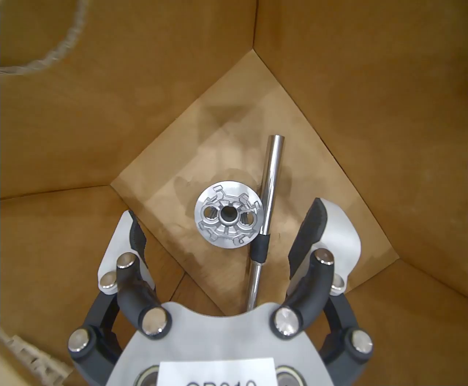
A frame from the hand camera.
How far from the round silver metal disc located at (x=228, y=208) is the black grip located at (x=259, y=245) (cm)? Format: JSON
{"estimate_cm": 6.1}
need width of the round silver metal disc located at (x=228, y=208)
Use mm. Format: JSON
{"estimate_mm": 63}
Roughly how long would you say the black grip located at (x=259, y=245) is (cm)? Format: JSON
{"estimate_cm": 3.1}
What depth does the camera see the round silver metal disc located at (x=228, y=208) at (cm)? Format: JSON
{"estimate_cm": 16.4}
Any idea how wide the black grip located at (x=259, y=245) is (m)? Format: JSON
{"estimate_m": 0.019}
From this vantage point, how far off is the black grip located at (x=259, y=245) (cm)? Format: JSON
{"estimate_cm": 19.3}
